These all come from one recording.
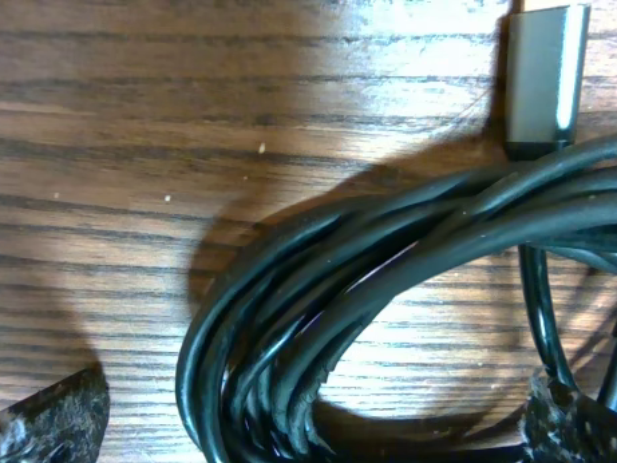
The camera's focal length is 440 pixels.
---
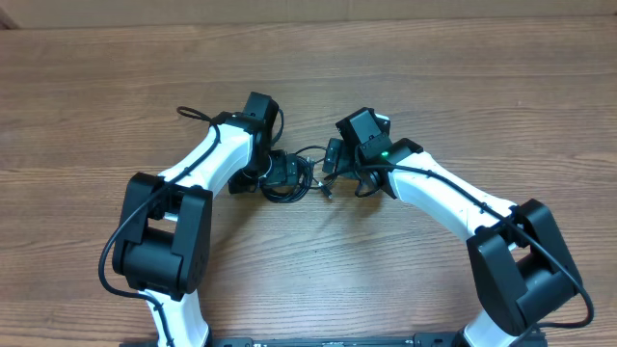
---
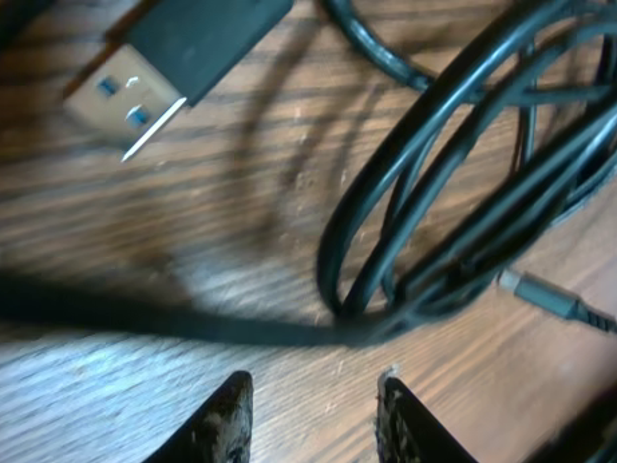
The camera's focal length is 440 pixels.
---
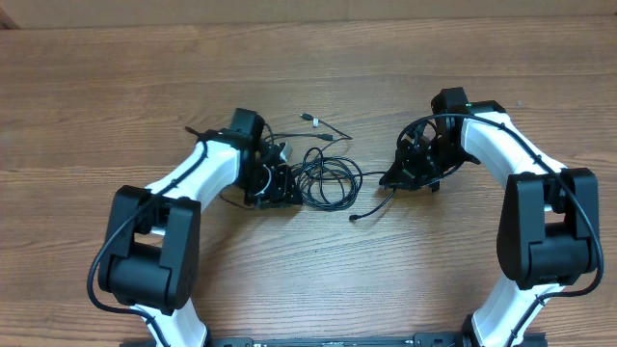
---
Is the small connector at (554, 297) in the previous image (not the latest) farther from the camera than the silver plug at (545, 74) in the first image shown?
Yep.
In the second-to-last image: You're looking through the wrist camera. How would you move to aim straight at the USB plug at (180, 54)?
Left: 0.023 m, then up: 0.068 m.
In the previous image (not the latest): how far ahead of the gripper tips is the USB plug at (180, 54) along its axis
0.010 m.
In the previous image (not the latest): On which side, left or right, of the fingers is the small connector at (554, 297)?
Right.
